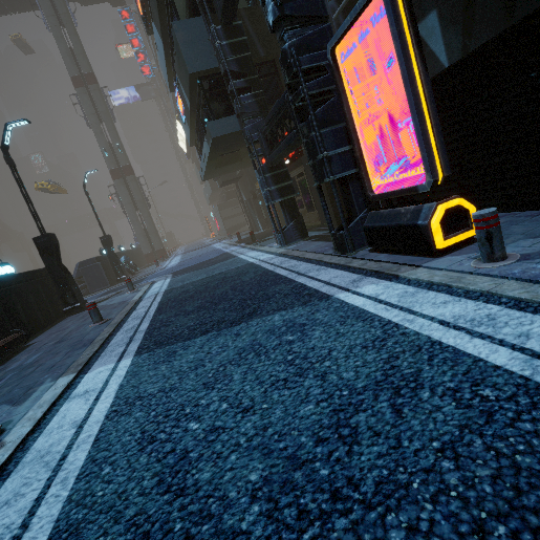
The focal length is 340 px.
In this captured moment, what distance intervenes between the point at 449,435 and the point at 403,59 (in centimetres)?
407

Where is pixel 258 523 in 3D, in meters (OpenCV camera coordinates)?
(-0.05, 1.17, 1.55)

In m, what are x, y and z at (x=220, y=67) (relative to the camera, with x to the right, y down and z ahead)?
(-1.46, -6.06, 10.11)

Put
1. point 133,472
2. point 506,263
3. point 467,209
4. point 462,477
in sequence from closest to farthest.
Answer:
point 462,477 → point 133,472 → point 506,263 → point 467,209

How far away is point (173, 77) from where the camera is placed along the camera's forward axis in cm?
1690

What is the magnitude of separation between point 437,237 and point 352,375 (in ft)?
8.48

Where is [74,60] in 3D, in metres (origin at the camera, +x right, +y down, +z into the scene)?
(-18.45, -19.90, 32.55)

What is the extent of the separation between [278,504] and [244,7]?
13.2 metres

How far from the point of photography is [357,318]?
343 cm

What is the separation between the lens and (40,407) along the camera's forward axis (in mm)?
4028

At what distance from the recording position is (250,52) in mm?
9857

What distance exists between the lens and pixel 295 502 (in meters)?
1.58

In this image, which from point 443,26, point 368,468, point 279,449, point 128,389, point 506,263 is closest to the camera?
point 368,468

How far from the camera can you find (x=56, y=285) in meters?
12.4

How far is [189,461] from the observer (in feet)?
7.05

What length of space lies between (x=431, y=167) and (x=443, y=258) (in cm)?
115

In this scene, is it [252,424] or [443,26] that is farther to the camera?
[443,26]

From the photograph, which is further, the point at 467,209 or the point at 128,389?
the point at 467,209

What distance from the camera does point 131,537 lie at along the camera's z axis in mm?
1731

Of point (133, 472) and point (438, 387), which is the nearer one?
point (438, 387)

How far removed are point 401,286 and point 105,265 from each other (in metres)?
20.9

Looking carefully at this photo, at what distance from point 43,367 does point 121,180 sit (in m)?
32.4

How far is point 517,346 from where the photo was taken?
2.11m
